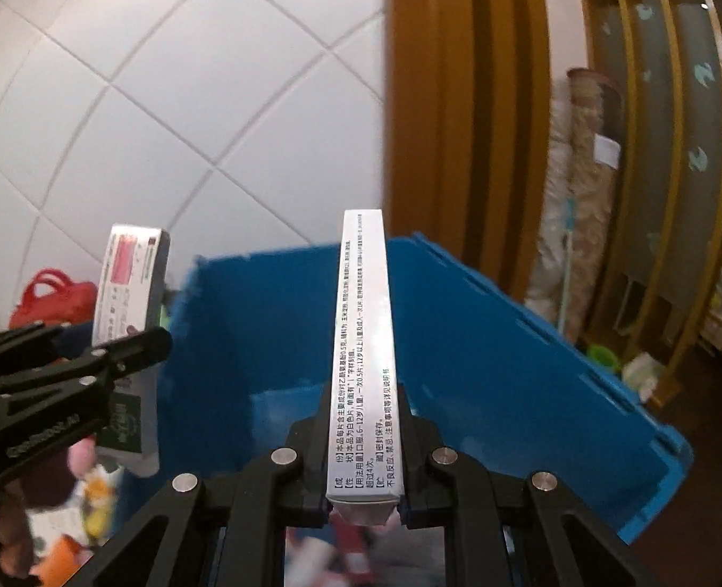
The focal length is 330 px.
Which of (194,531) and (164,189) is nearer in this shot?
(194,531)

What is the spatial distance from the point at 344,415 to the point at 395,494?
0.026 m

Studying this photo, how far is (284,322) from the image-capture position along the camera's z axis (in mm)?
573

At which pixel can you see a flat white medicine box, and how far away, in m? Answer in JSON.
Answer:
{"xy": [366, 348], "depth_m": 0.102}

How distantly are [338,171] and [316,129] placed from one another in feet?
0.425

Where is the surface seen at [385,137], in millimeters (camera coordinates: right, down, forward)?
(64, -412, 797)

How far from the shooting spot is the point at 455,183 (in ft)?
2.573

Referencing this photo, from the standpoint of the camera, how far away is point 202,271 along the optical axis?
47.1 cm

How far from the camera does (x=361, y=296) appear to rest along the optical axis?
119 mm

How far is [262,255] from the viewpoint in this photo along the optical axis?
0.519 m

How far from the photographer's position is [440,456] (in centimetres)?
7.5

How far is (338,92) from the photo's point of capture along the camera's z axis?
74.0 cm

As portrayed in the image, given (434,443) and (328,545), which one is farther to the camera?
(328,545)

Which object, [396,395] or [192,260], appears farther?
[192,260]

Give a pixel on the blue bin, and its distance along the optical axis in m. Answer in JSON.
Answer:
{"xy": [504, 369], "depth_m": 0.350}

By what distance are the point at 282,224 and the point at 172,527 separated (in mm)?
853

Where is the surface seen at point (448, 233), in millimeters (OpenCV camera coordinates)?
(231, -159, 841)

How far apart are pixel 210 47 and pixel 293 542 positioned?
3.312 feet

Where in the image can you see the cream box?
[126,284]

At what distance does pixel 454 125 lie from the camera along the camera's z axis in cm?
71.8
